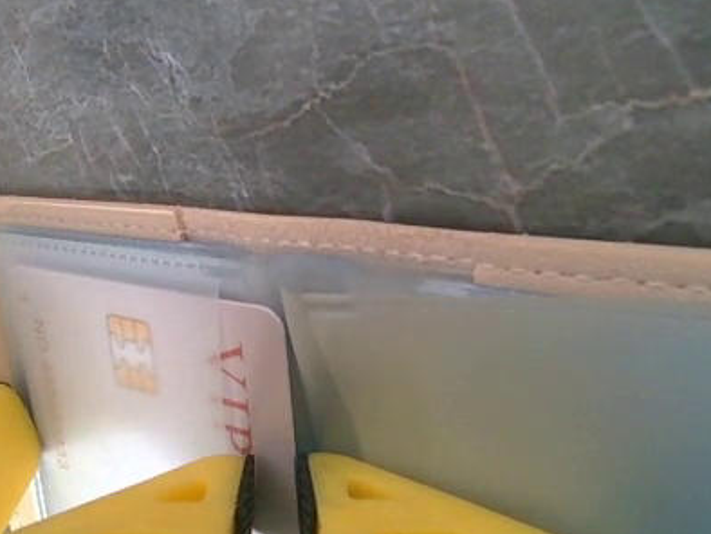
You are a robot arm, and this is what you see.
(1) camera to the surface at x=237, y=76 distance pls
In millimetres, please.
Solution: I'd say 85 millimetres.
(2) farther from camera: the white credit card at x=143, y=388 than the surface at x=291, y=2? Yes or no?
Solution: yes
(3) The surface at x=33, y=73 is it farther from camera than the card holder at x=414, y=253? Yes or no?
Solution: yes
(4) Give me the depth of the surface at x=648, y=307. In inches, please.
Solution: It's 2.8 inches away.
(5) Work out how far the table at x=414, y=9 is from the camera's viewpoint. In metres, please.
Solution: The table at x=414, y=9 sits about 0.071 metres away.
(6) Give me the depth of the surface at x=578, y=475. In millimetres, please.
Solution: 79 millimetres, roughly.
